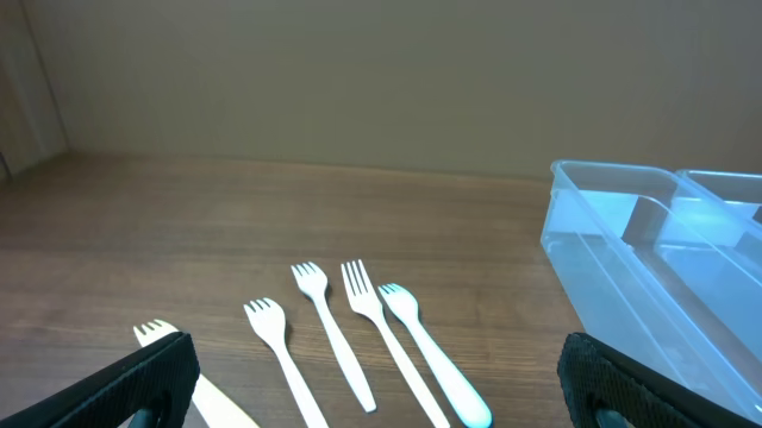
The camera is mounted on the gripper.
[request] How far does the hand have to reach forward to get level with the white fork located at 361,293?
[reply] 8.8 inches
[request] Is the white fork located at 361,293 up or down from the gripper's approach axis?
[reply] down
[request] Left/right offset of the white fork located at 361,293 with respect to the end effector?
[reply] left: 0.7 inches
